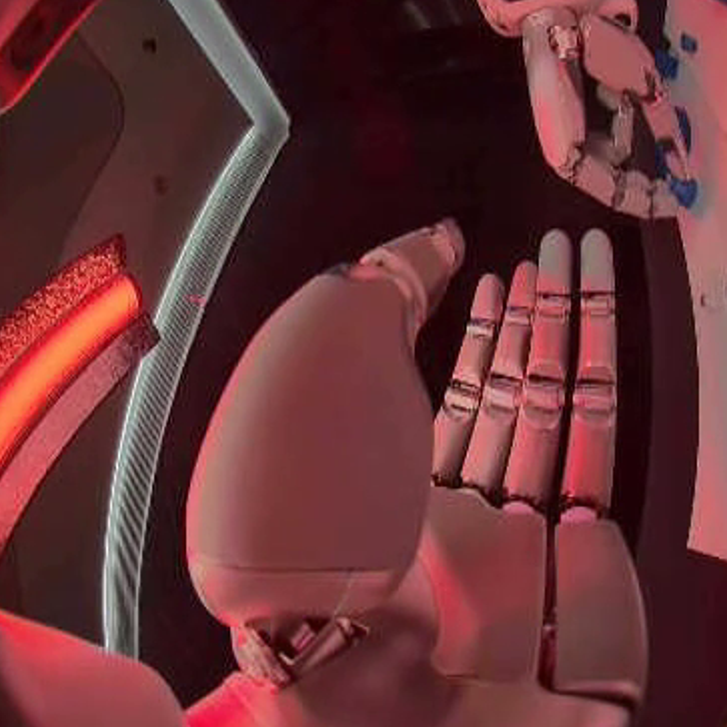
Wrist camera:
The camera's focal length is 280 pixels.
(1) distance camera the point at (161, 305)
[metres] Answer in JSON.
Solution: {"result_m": 1.27}
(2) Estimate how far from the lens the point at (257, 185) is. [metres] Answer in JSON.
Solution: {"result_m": 1.44}
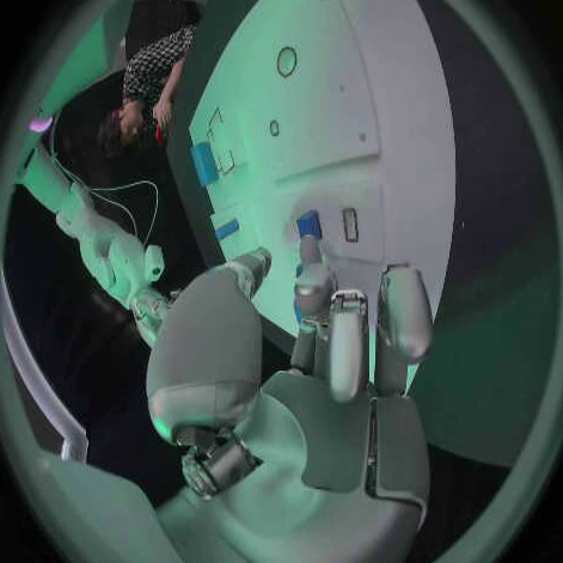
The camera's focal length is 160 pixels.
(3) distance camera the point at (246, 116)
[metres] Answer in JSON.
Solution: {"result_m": 0.14}
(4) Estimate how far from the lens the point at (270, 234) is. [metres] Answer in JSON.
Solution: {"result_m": 0.21}
